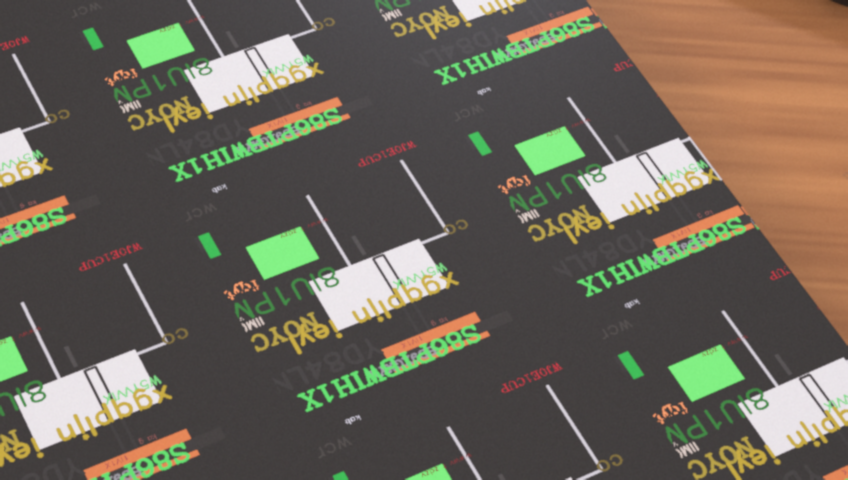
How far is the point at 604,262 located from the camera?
0.424 m

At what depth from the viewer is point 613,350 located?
0.412m

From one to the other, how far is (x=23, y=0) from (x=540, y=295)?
0.136 metres

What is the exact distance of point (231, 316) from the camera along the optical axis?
0.412 metres

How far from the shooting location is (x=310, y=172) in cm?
43.5

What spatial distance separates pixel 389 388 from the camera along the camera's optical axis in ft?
1.325

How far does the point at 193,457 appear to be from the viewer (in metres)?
0.393

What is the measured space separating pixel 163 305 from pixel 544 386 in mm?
77

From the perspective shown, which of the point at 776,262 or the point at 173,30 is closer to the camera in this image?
the point at 776,262

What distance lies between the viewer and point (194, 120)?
44.2cm

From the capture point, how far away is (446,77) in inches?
17.82

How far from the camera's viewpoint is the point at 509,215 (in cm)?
43.1

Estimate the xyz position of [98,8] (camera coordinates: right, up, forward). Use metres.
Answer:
(-0.072, 0.051, 0.461)

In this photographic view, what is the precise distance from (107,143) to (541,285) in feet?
0.316

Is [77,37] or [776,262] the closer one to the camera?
[776,262]

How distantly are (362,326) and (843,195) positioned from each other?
11.6 cm

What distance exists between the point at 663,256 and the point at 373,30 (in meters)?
0.085

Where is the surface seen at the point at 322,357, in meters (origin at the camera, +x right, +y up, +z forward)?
(-0.020, -0.023, 0.408)

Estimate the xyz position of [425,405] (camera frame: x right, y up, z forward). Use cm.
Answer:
(0.0, -3.2, 40.2)

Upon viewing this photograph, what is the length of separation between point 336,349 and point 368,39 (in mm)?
82
